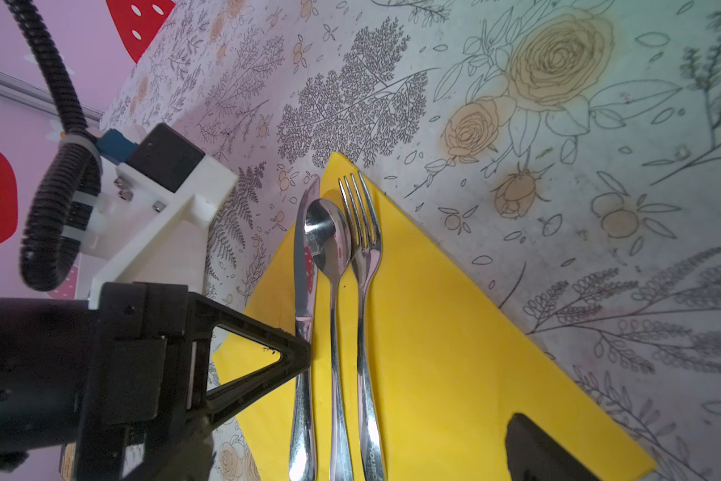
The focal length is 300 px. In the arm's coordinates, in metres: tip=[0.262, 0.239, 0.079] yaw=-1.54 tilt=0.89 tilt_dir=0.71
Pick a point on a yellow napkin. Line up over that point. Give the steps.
Yellow napkin: at (458, 370)
Going straight down, the gripper lands at: (439, 393)
Gap right in the picture ≈ 0.010 m
Gap up in the picture ≈ 0.012 m
Picture right, in the arm's axes = (cos(yaw), sin(yaw)) = (cos(-1.54), sin(-1.54)) = (0.031, -1.000)
Picture up, in the arm's axes = (-sin(yaw), cos(yaw)) = (1.000, 0.031)
Move = gap right * picture right + gap up * picture up = 0.010 * (0.031, -1.000) + 0.012 * (1.000, 0.031) = (0.012, -0.010) m
Goal = tip + move = (0.262, 0.239) + (0.012, -0.010) = (0.274, 0.229) m
Distance to move = sqrt(0.012^2 + (-0.010)^2) = 0.016 m
Lined up before the move (within 0.02 m)? 0.016 < 0.02, so yes
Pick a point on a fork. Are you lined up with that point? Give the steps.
Fork: at (368, 233)
Going straight down, the gripper lands at: (439, 393)
Gap right in the picture ≈ -0.038 m
Gap up in the picture ≈ 0.080 m
Picture right, in the arm's axes = (cos(yaw), sin(yaw)) = (cos(-1.54), sin(-1.54)) = (0.031, -1.000)
Picture up, in the arm's axes = (-sin(yaw), cos(yaw)) = (1.000, 0.031)
Move = gap right * picture right + gap up * picture up = -0.038 * (0.031, -1.000) + 0.080 * (1.000, 0.031) = (0.079, 0.040) m
Goal = tip + move = (0.262, 0.239) + (0.079, 0.040) = (0.341, 0.279) m
Distance to move = sqrt(0.079^2 + 0.040^2) = 0.089 m
Lined up (within 0.02 m)? 0.089 >= 0.02, so no
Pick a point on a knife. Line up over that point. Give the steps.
Knife: at (303, 448)
Going straight down, the gripper lands at: (439, 393)
Gap right in the picture ≈ -0.092 m
Gap up in the picture ≈ -0.042 m
Picture right, in the arm's axes = (cos(yaw), sin(yaw)) = (cos(-1.54), sin(-1.54)) = (0.031, -1.000)
Picture up, in the arm's axes = (-sin(yaw), cos(yaw)) = (1.000, 0.031)
Move = gap right * picture right + gap up * picture up = -0.092 * (0.031, -1.000) + (-0.042) * (1.000, 0.031) = (-0.045, 0.091) m
Goal = tip + move = (0.262, 0.239) + (-0.045, 0.091) = (0.217, 0.330) m
Distance to move = sqrt((-0.045)^2 + 0.091^2) = 0.102 m
Lined up before the move (within 0.02 m)? 0.102 >= 0.02, so no
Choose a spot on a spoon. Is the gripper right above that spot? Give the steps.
Spoon: at (326, 230)
Going straight down, the gripper lands at: (439, 393)
Gap right in the picture ≈ -0.058 m
Gap up in the picture ≈ 0.082 m
Picture right, in the arm's axes = (cos(yaw), sin(yaw)) = (cos(-1.54), sin(-1.54)) = (0.031, -1.000)
Picture up, in the arm's axes = (-sin(yaw), cos(yaw)) = (1.000, 0.031)
Move = gap right * picture right + gap up * picture up = -0.058 * (0.031, -1.000) + 0.082 * (1.000, 0.031) = (0.080, 0.061) m
Goal = tip + move = (0.262, 0.239) + (0.080, 0.061) = (0.342, 0.300) m
Distance to move = sqrt(0.080^2 + 0.061^2) = 0.101 m
Lined up (within 0.02 m)? 0.101 >= 0.02, so no
